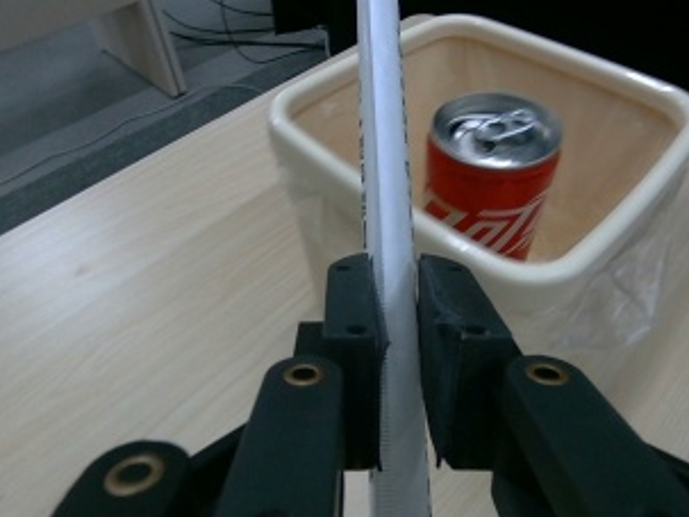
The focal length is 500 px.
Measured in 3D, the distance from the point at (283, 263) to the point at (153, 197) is 14.0 centimeters.
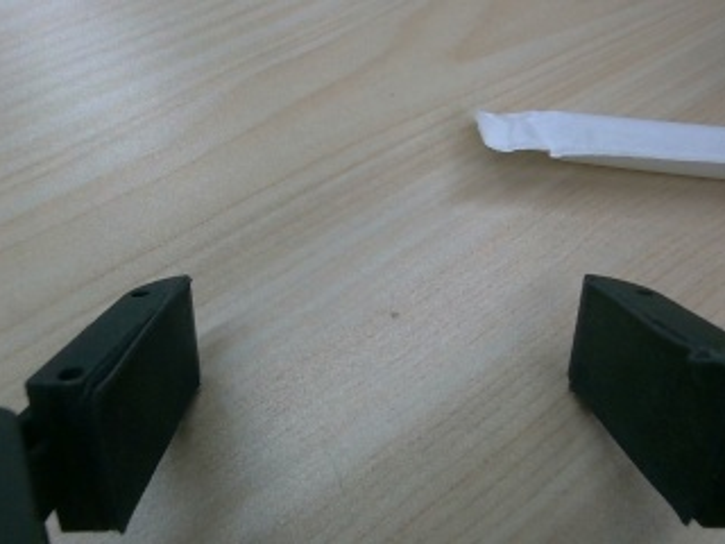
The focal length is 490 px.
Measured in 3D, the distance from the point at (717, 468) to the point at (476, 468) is 4.1 centimeters.
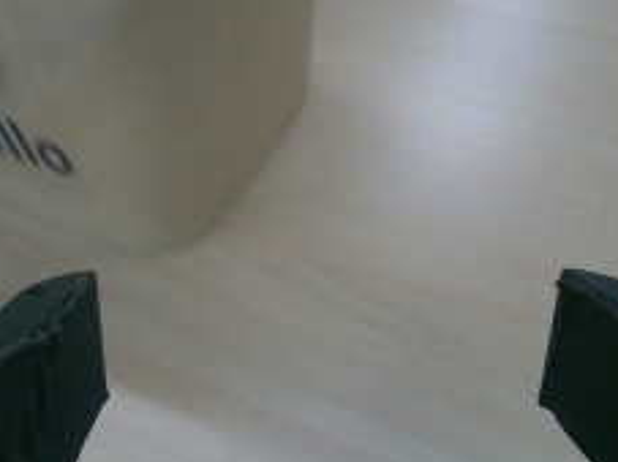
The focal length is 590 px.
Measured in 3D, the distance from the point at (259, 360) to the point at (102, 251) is 8.2 centimeters.
